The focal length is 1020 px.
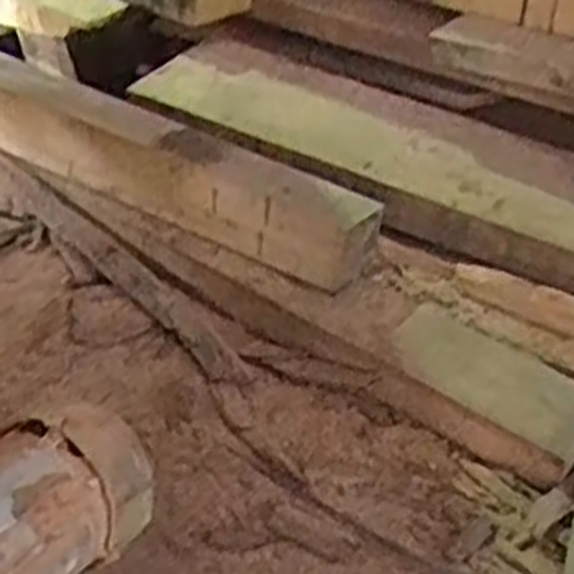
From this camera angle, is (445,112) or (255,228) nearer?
(255,228)

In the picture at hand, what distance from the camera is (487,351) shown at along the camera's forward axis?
4.500 ft

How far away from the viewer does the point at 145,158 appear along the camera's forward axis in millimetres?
1561

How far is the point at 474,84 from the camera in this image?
1.664 metres

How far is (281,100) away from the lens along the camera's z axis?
170.8 cm

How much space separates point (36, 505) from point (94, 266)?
0.795 metres

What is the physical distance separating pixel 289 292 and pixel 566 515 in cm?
48.0

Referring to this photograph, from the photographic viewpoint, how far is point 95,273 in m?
1.516

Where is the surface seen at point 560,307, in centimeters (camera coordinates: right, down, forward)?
(38.5, 2.9, 141.8)

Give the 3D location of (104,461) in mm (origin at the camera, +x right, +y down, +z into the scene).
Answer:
(-142, 136, 800)

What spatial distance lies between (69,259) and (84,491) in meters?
0.793

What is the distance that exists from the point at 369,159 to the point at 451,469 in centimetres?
59.1

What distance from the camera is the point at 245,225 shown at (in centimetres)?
147.9

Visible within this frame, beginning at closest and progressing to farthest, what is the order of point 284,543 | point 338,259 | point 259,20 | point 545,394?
point 284,543, point 545,394, point 338,259, point 259,20

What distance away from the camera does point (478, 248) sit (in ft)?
4.958

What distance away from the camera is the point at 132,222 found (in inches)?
62.89

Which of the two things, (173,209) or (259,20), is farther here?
(259,20)

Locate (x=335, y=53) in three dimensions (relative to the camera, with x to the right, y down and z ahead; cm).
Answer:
(9.3, -44.3, 195.4)

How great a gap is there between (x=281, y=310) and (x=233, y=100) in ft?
1.649

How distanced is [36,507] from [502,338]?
0.852m

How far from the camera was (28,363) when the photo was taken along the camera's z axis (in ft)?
4.558

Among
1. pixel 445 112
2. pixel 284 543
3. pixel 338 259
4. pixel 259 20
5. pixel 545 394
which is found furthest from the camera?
pixel 259 20
